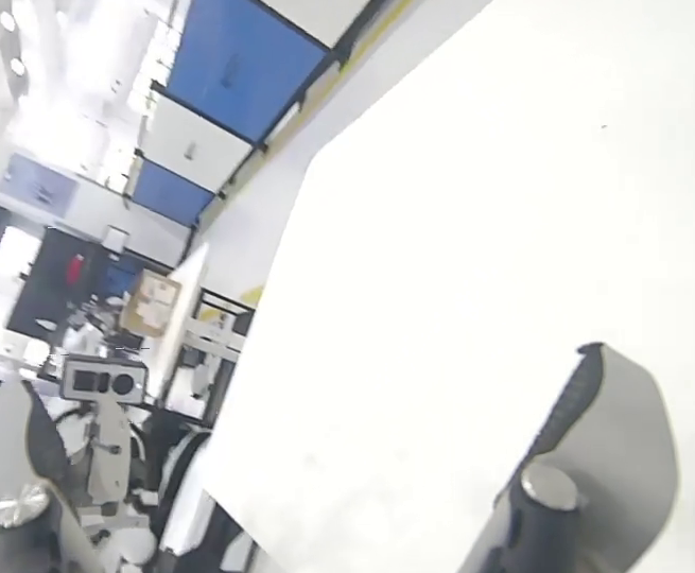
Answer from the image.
> For the surface at [2, 191] and the surface at [114, 377], whose distance to the camera is larger?
The surface at [2, 191]
> Is it the case that the surface at [375, 155] lies farther from the camera than the surface at [213, 126]? Return a boolean.
False
> checking depth order, the surface at [99, 132] or the surface at [308, 406] nearer the camera?
The surface at [308, 406]
> what's the real distance the surface at [54, 70] to the surface at [213, 126]
Use cm. A rough figure will do. Don't use digits.
Two hundred forty centimetres
> Estimate the distance between the camera and the surface at [54, 70]. Use cm. A rough figure will do. Don't use digits.
Four hundred seventy-eight centimetres
> What's the as-the-crow-flies distance from the surface at [308, 406] to the surface at [114, 377]? Use cm. A rough figure will do. Don't use digits.
Twenty-one centimetres
